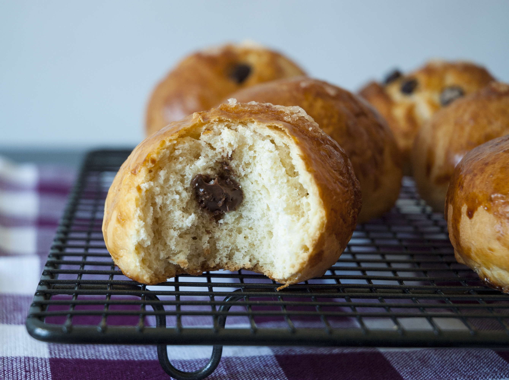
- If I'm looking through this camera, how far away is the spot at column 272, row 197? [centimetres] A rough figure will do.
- The depth is 24 cm.
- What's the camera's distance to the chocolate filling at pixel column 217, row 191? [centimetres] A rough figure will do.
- The depth is 25 cm.
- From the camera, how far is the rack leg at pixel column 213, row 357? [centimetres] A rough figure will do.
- It's 23 cm away.
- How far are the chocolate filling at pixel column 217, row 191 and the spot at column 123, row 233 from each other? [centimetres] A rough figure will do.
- ~3 cm
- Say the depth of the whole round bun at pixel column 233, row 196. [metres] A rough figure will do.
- 0.25 m.
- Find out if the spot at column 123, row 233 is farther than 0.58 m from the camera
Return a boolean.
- false
